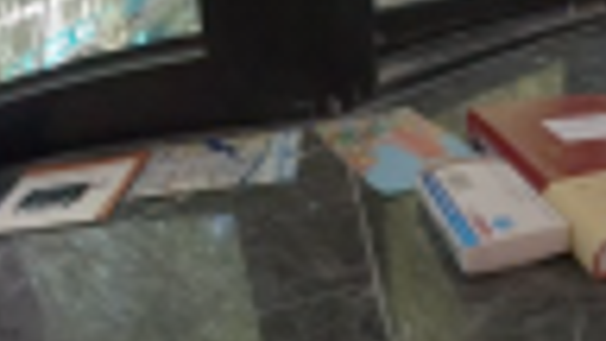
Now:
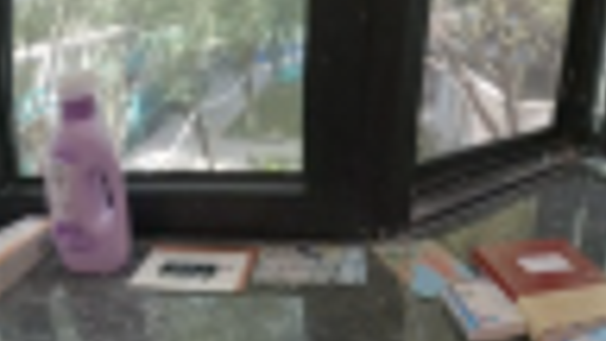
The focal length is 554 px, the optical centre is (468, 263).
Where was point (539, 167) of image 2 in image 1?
[562, 20]
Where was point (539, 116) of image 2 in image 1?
out of view
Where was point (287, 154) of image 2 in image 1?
[188, 13]
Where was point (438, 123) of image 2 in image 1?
out of view
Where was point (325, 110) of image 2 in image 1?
out of view
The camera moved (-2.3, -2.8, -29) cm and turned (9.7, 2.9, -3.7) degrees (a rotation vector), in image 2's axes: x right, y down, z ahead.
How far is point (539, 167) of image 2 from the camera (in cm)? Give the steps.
Same point in image 1: (562, 20)
Lens distortion: too large to triangulate
Depth by eye ≈ 118.8 cm
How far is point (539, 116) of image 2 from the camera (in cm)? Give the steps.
Same point in image 1: out of view, so can't triangulate
Depth by eye ≈ 125.2 cm
